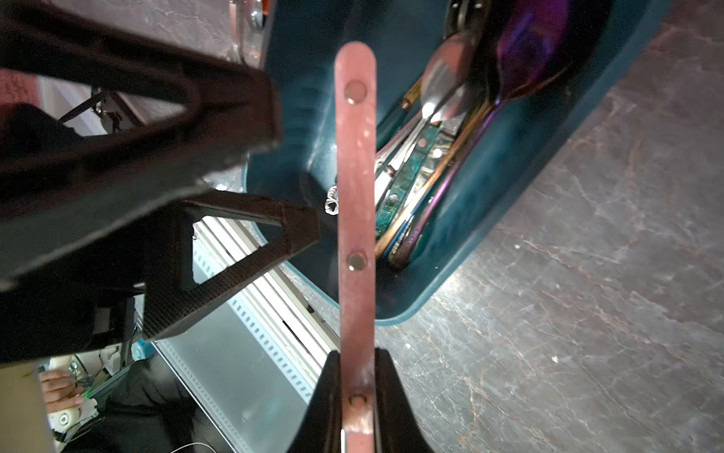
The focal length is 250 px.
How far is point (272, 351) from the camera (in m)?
0.40
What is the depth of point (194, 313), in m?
0.10
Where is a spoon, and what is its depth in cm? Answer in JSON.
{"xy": [356, 176], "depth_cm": 7.4}
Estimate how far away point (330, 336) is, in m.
0.33
